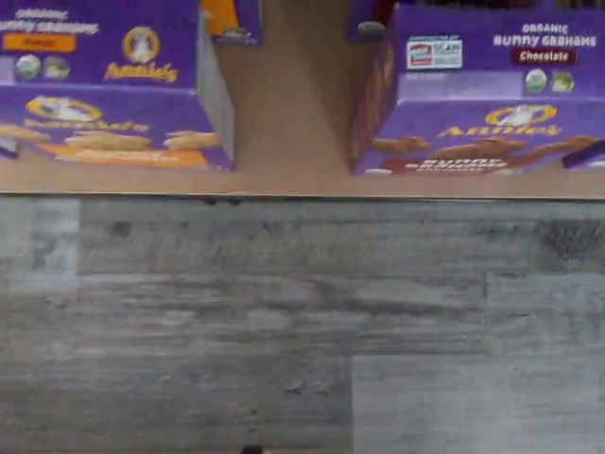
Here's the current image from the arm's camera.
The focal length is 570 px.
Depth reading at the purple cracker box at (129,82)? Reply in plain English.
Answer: I'd estimate 25.9 cm.
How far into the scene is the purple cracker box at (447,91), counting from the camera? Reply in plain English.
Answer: Roughly 26.3 cm from the viewpoint.
